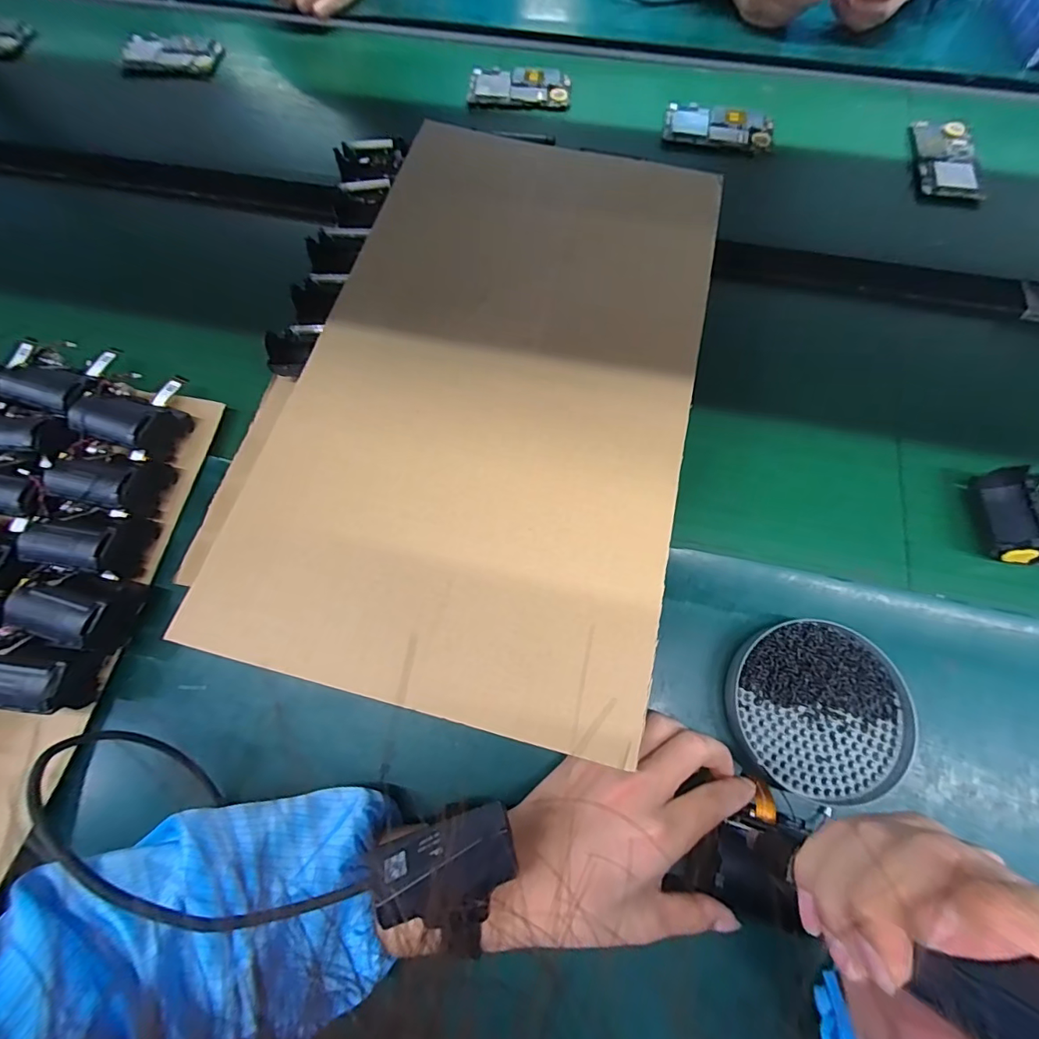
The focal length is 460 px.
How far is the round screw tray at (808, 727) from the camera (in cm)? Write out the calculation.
Edges: (726, 714), (915, 714)
Actual size ≈ 13.0 cm
Size in the image = 915 - 726 = 189 px
Depth = focal length × actual size / size in the image = 460 × 13.0 / 189 = 31.6 cm
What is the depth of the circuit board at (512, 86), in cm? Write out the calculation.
Edges: (468, 86), (571, 91)
Actual size ≈ 12.4 cm
Size in the image = √((571 - 468)² + (91 - 86)²) = 103 px
Depth = focal length × actual size / size in the image = 460 × 12.4 / 103 = 55.4 cm
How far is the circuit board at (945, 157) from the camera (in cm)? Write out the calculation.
Edges: (947, 122), (947, 201)
Actual size ≈ 8.8 cm
Size in the image = 201 - 122 = 79 px
Depth = focal length × actual size / size in the image = 460 × 8.8 / 79 = 51.2 cm
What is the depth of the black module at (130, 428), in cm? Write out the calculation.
Edges: (71, 405), (182, 441)
Actual size ≈ 9.7 cm
Size in the image = √((182 - 71)² + (441 - 405)²) = 117 px
Depth = focal length × actual size / size in the image = 460 × 9.7 / 117 = 38.1 cm
